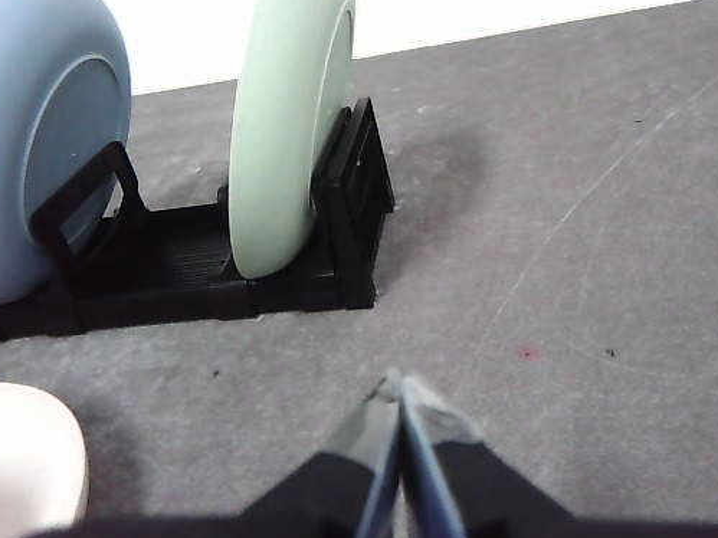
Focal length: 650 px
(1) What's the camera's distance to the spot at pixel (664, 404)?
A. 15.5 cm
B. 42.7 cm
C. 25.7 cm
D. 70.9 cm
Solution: C. 25.7 cm
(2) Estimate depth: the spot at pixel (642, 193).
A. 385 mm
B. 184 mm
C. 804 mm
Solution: A. 385 mm
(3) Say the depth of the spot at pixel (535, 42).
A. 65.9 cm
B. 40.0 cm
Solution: A. 65.9 cm
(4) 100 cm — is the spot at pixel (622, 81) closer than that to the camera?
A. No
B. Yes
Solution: B. Yes
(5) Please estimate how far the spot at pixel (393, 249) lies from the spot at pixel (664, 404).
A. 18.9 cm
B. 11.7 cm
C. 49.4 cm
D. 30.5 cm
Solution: A. 18.9 cm
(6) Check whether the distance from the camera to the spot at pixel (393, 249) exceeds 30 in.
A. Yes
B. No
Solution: B. No
